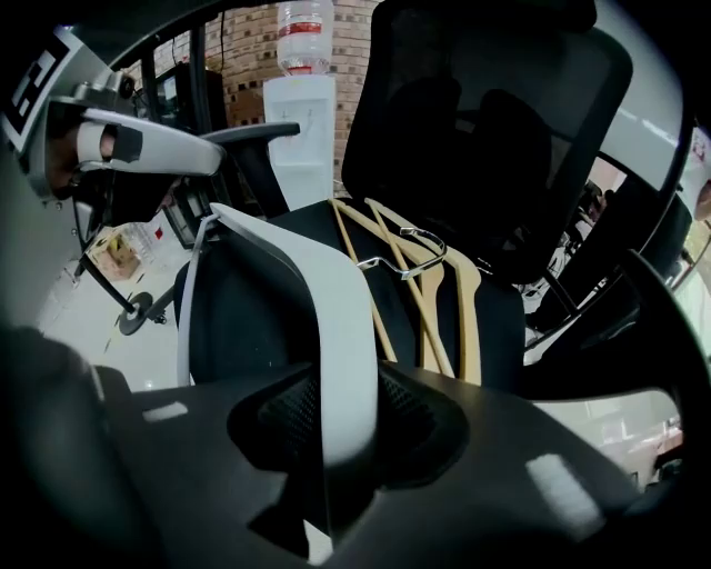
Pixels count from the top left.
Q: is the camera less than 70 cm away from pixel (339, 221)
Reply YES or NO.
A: YES
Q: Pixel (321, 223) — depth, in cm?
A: 30.1
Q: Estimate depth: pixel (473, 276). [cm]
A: 24.0
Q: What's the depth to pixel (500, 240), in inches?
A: 9.2
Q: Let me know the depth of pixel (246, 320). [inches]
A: 6.6
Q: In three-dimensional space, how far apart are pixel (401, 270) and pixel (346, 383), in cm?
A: 17.0
